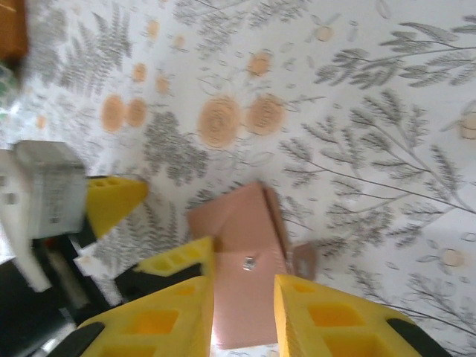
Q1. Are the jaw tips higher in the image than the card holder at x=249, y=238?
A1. No

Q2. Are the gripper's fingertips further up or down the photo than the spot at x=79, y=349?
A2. Up

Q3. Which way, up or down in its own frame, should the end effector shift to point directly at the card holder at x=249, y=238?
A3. Down

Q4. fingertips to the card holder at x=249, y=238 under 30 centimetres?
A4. Yes

